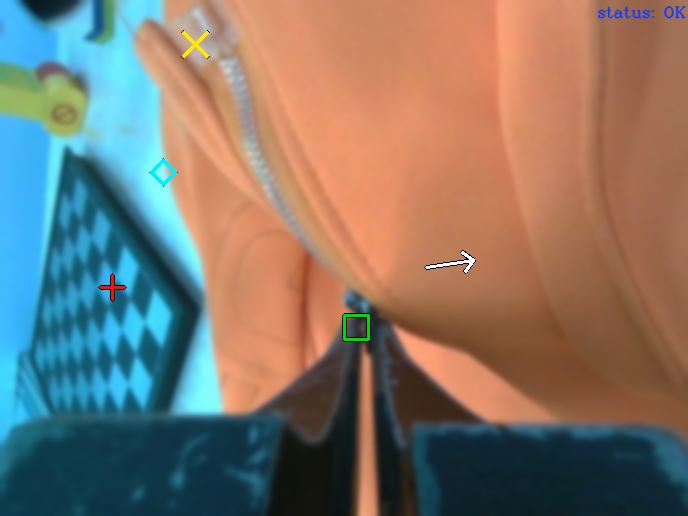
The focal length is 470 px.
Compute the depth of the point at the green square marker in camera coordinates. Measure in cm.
~13.0 centimeters
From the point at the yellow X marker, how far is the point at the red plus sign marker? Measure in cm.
~39.7 centimeters
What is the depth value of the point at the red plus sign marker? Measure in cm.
~46.6 centimeters
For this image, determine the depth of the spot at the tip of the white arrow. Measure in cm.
~12.4 centimeters
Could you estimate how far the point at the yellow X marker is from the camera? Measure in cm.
~12.4 centimeters
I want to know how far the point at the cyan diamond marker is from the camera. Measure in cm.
~43.2 centimeters
